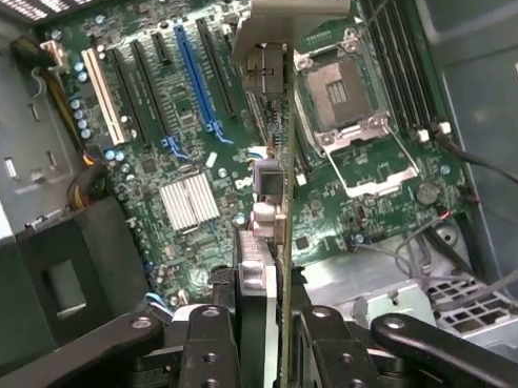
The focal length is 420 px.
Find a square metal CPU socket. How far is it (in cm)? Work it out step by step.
Location: (337, 92)
Edges: (326, 53), (346, 124)
Apparent span = √((346 − 326)² + (124 − 53)²) = 74 px
Actual span ≈ 6.6 cm
Depth = focal length × actual span / apparent span = 420 × 6.6 / 74 = 37.5 cm
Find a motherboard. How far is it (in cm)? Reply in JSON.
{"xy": [178, 123], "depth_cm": 37.6}
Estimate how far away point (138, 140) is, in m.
0.376
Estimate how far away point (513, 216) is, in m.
0.334
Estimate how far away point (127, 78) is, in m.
0.368
